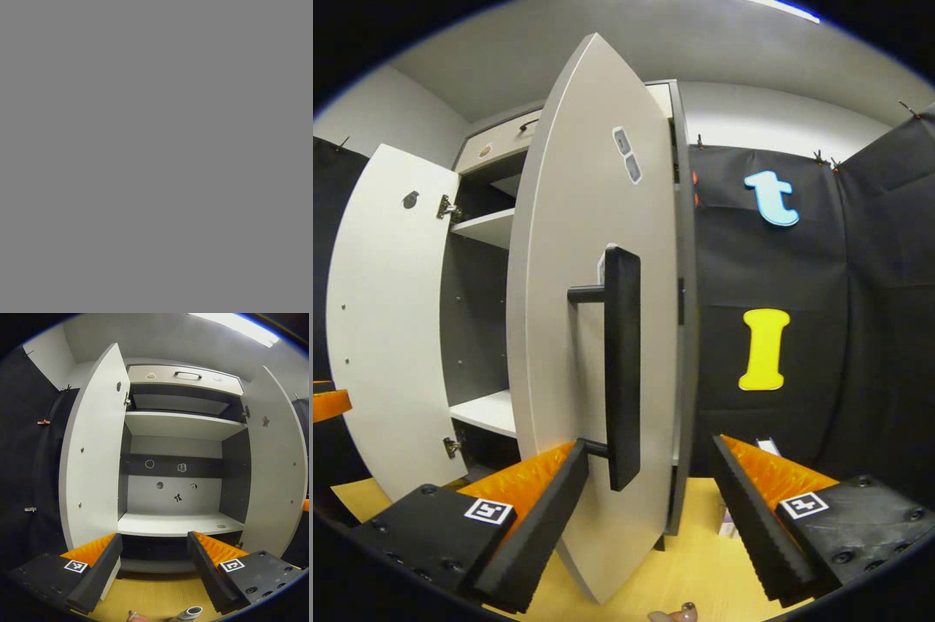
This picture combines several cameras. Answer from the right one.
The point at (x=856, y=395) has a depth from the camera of 58.4 centimeters.
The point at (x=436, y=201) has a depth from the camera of 44.2 centimeters.
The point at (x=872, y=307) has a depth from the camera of 58.1 centimeters.
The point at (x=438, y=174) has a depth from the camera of 42.7 centimeters.
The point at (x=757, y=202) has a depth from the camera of 77.4 centimeters.
